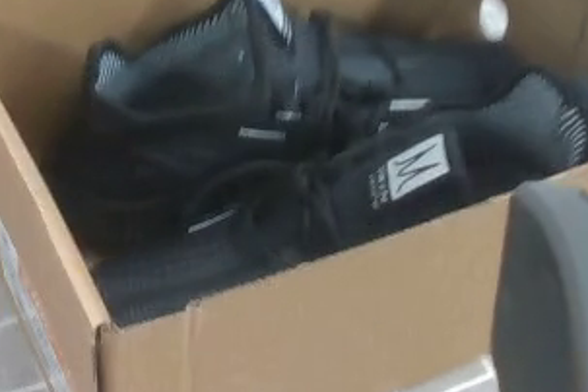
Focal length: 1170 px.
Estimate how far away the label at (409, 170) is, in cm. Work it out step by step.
Real size ≈ 2.8 cm
Opposite edges: (388, 181), (445, 152)
Size in the image = √((445 − 388)² + (181 − 152)²) = 64 px
Distance = focal length × real size ÷ size in the image = 1170 × 2.8 ÷ 64 = 51.2 cm
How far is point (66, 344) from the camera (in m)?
0.475
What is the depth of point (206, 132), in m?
0.573
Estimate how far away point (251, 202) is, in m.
0.565
